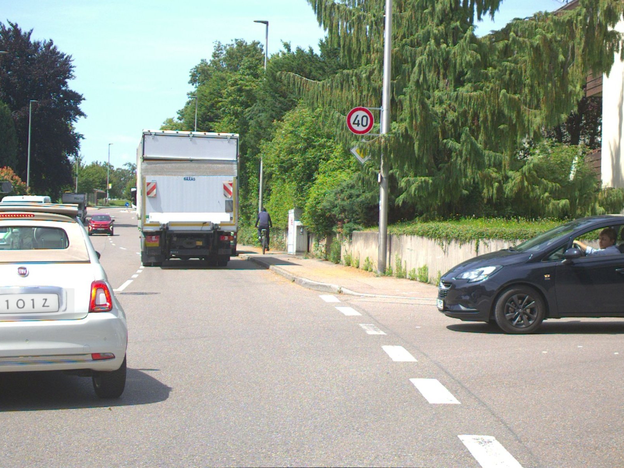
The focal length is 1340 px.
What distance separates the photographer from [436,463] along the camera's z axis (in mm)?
8109

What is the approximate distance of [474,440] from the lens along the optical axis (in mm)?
8859

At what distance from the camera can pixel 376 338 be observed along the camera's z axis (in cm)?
1601

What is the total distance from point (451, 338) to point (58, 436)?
8048 millimetres

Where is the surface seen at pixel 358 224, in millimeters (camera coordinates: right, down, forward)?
(1226, -255, 34991)

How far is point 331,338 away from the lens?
1599 cm

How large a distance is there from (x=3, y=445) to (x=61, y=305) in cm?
157

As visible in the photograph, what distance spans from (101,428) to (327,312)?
10717mm

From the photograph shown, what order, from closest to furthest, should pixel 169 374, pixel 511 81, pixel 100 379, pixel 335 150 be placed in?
pixel 100 379 → pixel 169 374 → pixel 511 81 → pixel 335 150

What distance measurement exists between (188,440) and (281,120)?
44.4 m

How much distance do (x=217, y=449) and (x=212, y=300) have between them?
13.9 metres

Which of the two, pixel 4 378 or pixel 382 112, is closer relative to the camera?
pixel 4 378

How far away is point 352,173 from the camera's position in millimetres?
38558

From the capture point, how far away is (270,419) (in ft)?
31.8

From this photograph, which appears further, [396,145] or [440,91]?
[440,91]

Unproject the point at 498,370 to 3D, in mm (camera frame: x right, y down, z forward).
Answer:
(1803, 1310, 12936)

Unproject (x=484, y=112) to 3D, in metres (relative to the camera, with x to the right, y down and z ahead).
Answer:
(3.91, -2.73, 30.26)

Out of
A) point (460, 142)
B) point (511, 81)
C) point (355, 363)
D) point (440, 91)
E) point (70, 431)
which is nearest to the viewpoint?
point (70, 431)

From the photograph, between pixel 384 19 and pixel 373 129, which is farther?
pixel 384 19

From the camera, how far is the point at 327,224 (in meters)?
41.3

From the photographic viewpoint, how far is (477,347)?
15082 mm

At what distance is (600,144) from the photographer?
41.7 metres

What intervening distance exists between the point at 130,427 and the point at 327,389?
2400mm
